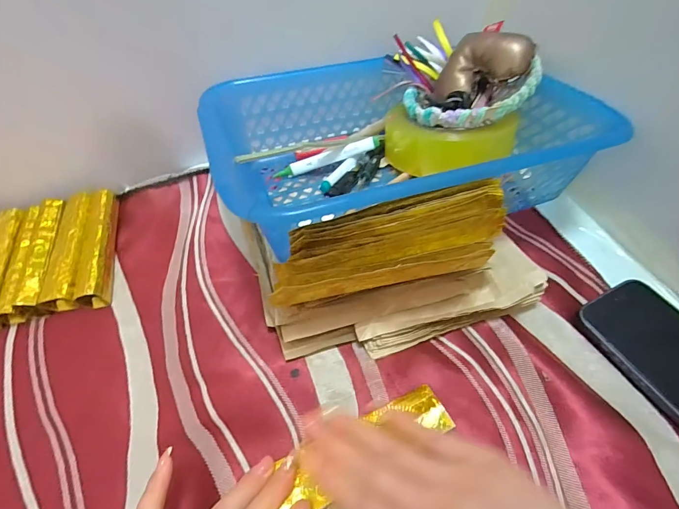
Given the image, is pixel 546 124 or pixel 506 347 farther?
pixel 546 124

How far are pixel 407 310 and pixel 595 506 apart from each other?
160mm

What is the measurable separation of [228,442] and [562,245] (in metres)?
0.321

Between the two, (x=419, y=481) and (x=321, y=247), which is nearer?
(x=419, y=481)

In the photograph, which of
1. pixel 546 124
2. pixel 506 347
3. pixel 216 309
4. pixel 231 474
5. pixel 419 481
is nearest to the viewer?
pixel 419 481

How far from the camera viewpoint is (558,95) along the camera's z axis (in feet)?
1.144

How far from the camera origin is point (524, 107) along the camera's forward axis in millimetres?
380

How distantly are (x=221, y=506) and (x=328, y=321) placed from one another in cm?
13.1

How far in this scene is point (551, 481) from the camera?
0.735 ft

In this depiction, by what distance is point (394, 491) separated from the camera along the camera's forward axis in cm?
19.2

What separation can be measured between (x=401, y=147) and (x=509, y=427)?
263 mm

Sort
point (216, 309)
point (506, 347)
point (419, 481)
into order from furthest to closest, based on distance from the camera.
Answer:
point (216, 309)
point (506, 347)
point (419, 481)

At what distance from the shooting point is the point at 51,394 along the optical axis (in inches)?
10.94

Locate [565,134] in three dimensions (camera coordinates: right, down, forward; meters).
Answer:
(0.210, -0.112, 0.341)

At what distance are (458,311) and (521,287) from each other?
0.166ft

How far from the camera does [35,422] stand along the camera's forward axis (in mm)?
266

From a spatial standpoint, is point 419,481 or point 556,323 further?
point 556,323

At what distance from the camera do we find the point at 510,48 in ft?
1.125

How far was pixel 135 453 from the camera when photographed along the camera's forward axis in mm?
247

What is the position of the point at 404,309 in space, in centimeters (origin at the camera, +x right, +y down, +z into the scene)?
(5.0, 4.3, 28.3)

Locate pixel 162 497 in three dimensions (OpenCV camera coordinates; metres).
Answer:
(-0.098, 0.134, 0.203)

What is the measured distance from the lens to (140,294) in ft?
1.081

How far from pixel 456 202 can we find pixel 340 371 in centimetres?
14.3
